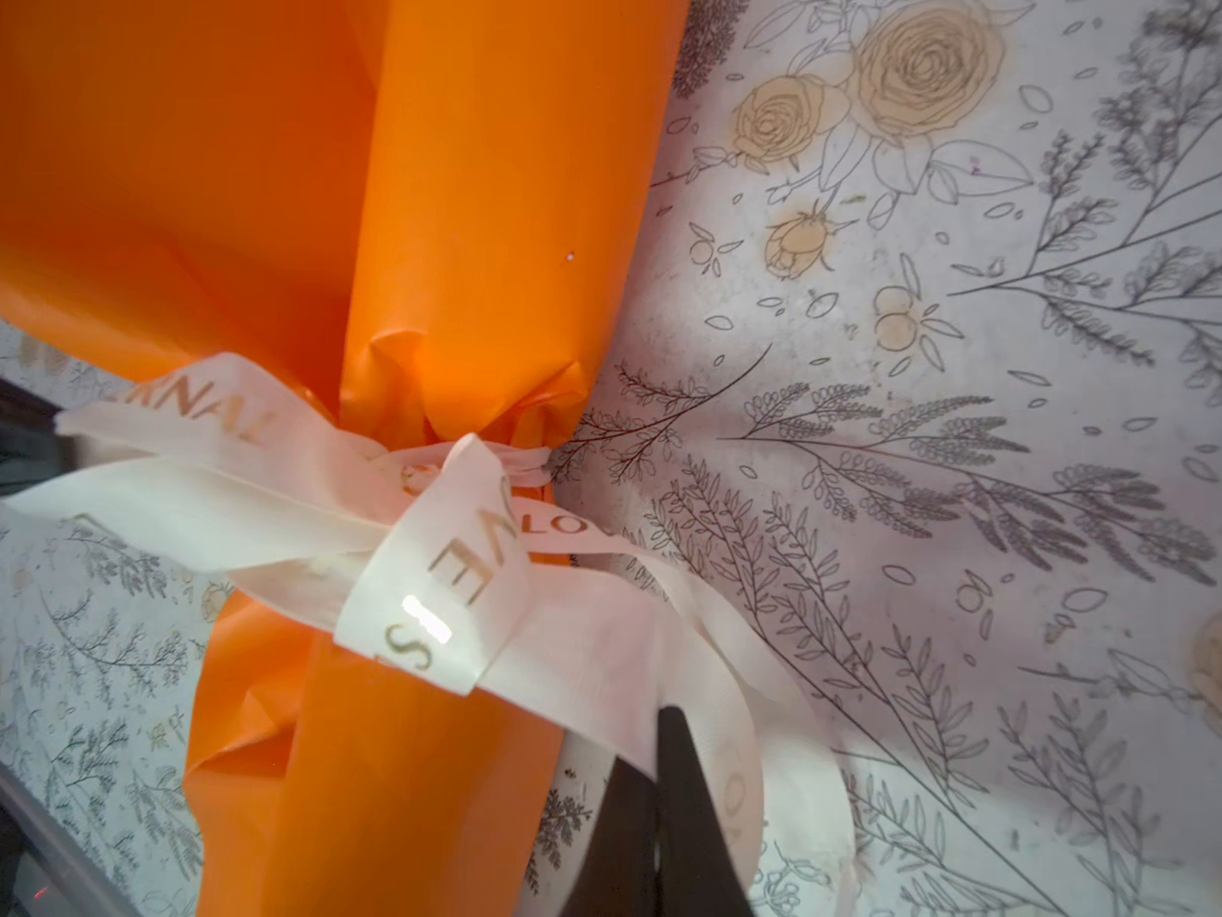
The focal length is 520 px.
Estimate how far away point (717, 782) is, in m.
0.098
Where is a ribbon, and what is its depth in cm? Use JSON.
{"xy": [307, 526], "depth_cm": 8.9}
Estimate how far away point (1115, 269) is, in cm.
12.4
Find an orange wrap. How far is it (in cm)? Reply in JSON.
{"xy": [389, 128], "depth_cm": 11.6}
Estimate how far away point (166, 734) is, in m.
0.247
